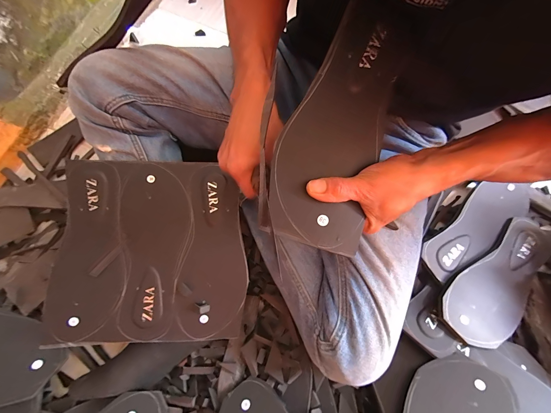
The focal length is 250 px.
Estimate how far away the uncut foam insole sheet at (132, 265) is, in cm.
36.0
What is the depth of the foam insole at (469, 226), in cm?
42.2
